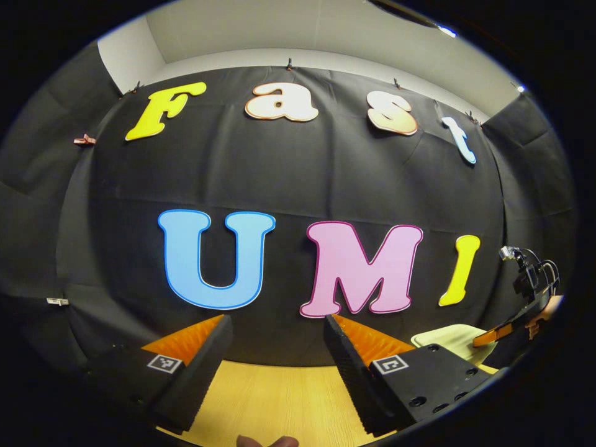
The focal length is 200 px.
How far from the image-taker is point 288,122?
545 millimetres

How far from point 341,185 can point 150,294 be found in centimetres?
66.1

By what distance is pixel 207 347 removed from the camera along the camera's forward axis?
8.3 cm

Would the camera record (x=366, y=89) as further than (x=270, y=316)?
Yes

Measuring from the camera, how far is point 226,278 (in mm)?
470

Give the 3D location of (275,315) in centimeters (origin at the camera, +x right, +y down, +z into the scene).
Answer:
(-5.8, 29.1, 49.7)

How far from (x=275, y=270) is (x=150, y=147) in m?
0.608

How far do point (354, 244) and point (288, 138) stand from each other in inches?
15.39

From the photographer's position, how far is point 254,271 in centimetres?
47.6

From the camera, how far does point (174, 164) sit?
0.481 meters

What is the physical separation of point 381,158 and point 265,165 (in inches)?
13.89

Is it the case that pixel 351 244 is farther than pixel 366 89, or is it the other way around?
pixel 366 89

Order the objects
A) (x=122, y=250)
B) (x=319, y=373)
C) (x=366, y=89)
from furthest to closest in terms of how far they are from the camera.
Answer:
(x=366, y=89) > (x=319, y=373) > (x=122, y=250)

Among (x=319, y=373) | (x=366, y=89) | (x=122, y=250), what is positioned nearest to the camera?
(x=122, y=250)

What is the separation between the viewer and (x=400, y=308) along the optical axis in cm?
51.1

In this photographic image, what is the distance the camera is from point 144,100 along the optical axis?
52.0 cm

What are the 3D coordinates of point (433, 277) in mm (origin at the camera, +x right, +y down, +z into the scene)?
(442, 190, 513)

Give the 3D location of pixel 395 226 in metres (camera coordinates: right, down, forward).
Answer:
(0.282, 0.010, 0.528)

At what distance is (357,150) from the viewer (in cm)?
54.7

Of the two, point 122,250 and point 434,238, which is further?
point 434,238

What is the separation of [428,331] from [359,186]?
57.9 centimetres

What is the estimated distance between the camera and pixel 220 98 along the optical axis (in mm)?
555

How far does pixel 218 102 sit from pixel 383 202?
2.231 ft
